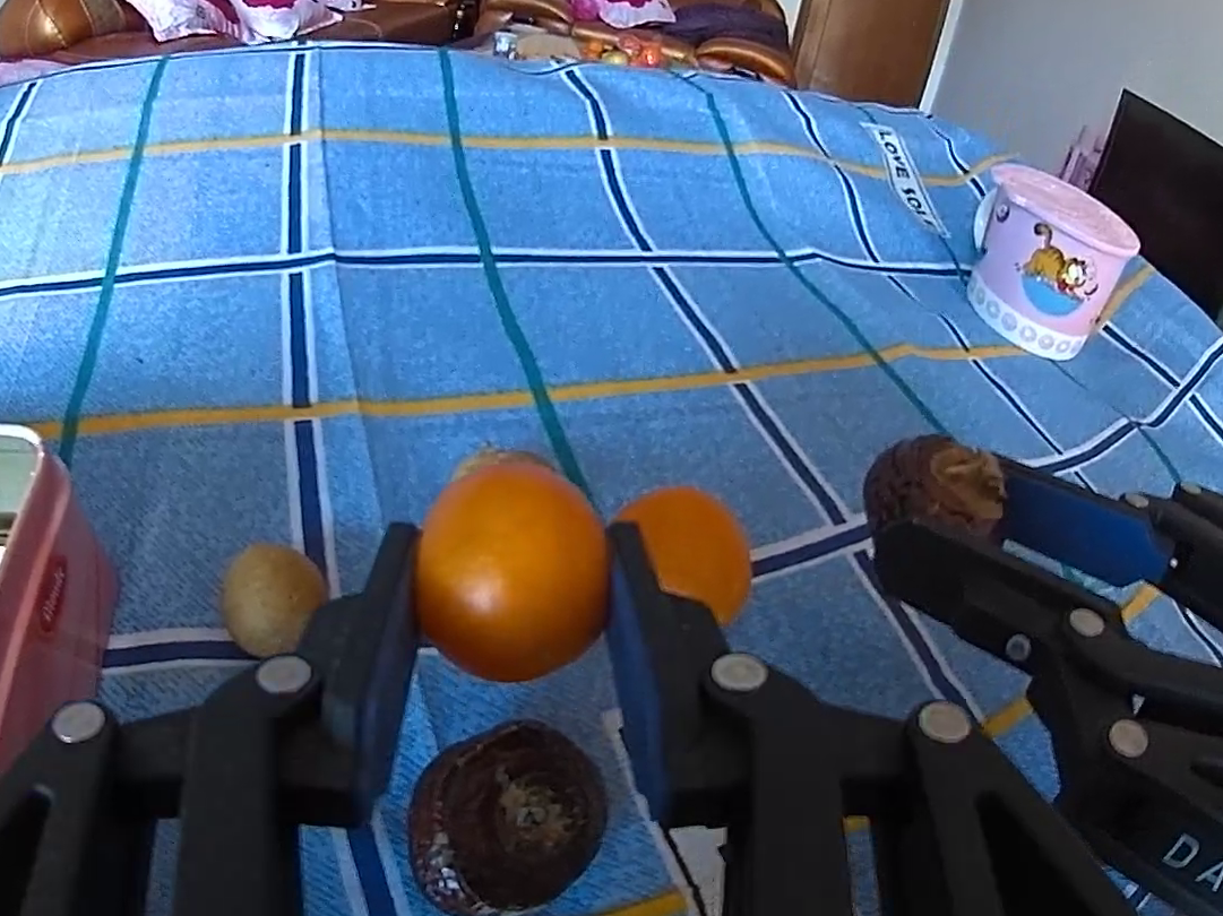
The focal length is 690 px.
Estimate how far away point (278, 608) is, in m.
0.138
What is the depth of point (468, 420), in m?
0.216
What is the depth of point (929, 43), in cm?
326.0
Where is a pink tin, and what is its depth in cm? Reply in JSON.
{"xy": [1056, 251], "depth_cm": 27.9}
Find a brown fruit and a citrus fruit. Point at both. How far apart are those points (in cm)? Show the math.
Brown fruit: pixel (509, 812), depth ≈ 10.4 cm
Citrus fruit: pixel (509, 587), depth ≈ 10.0 cm
Offset across the image ≈ 4.6 cm
Depth offset = 10.4 − 10.0 = 0.4 cm
Total distance = √(offset across the image² + depth offset²) = √(4.6² + 0.4²) = 4.6 cm
